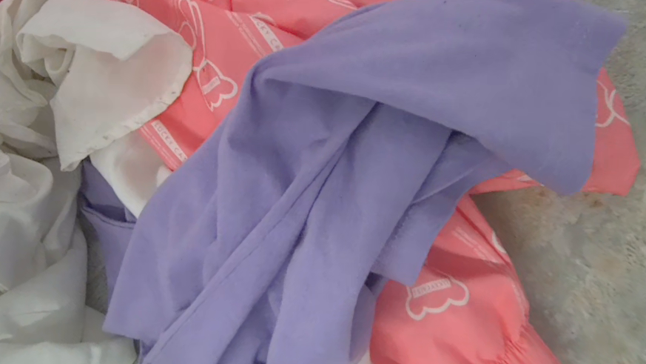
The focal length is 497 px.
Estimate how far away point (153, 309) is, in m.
0.297
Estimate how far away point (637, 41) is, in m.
0.280
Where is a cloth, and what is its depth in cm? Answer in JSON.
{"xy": [338, 196], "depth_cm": 21.6}
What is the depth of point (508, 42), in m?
0.229
